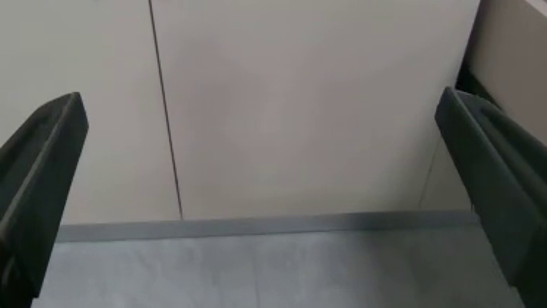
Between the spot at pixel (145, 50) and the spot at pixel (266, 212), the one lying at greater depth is the spot at pixel (266, 212).
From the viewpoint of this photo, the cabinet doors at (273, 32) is 61 cm away.
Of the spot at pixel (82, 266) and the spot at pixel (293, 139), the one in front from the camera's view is the spot at pixel (293, 139).
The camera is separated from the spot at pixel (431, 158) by 78 cm.
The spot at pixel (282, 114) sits 70 cm from the camera.
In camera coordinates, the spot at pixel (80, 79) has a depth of 62 cm.
